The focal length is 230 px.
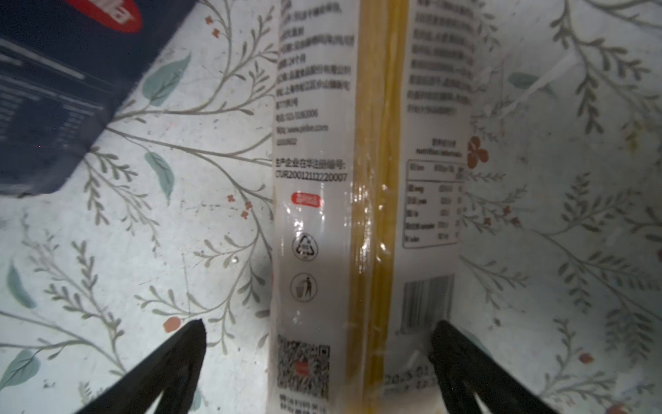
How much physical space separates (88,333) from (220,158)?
119 millimetres

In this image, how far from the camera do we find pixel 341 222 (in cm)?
8.3

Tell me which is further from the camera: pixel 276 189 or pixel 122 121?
pixel 122 121

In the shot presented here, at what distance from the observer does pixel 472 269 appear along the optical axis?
0.115 metres

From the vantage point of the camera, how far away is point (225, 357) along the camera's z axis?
0.409 feet

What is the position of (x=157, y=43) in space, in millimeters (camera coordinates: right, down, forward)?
(-77, -70, 110)

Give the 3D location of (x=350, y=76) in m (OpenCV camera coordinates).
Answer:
(0.011, -0.041, 0.080)

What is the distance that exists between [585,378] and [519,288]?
0.175 feet

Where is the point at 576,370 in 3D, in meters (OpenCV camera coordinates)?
(0.128, 0.078, 0.115)

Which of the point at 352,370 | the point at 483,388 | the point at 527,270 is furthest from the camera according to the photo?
the point at 527,270

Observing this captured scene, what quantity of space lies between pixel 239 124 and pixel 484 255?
13.6 centimetres

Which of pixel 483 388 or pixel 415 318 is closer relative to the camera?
pixel 483 388

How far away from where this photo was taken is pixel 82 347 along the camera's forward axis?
0.130 metres

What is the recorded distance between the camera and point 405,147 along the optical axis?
0.082 metres

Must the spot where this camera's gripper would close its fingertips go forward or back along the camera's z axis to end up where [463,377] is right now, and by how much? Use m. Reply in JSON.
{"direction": "back", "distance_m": 0.019}

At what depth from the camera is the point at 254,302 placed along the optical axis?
12.1cm

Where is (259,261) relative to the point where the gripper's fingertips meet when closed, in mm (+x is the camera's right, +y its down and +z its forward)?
(-30, -22, 25)

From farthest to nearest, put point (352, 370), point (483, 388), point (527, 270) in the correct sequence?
point (527, 270), point (352, 370), point (483, 388)

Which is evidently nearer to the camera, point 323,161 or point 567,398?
point 323,161

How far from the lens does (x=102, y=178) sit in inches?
4.81

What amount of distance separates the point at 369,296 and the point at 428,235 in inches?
1.20

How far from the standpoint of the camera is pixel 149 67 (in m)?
0.115

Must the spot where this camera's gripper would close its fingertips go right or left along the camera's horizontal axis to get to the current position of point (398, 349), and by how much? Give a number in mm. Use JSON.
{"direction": "right", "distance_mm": 31}

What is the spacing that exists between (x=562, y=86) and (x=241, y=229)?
0.541 feet

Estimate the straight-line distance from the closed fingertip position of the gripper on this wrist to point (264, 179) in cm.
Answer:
7.0

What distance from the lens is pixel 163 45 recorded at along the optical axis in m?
0.113

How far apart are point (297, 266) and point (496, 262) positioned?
9.9 centimetres
